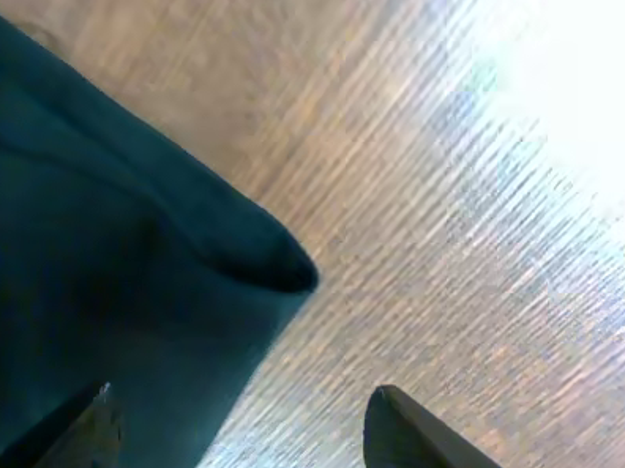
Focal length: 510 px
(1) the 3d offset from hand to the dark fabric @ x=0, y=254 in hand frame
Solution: 0.068 meters left / 0.003 meters up / 0.055 meters forward.
